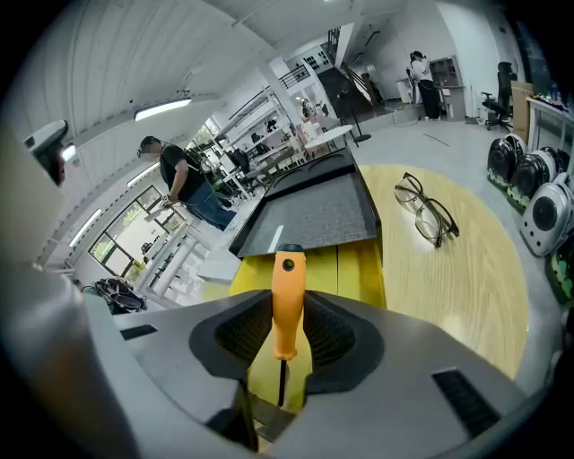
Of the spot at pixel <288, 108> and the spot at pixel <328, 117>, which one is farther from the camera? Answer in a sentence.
Between the spot at pixel <328, 117> and the spot at pixel <288, 108>, the greater distance from the camera belongs to the spot at pixel <288, 108>.
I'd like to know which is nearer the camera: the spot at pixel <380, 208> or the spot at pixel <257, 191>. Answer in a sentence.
Weighing the spot at pixel <380, 208> against the spot at pixel <257, 191> for camera distance, the nearer is the spot at pixel <380, 208>.
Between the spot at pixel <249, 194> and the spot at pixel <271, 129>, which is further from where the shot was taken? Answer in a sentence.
Comparing the spot at pixel <271, 129> with the spot at pixel <249, 194>, the object at greater depth is the spot at pixel <271, 129>.
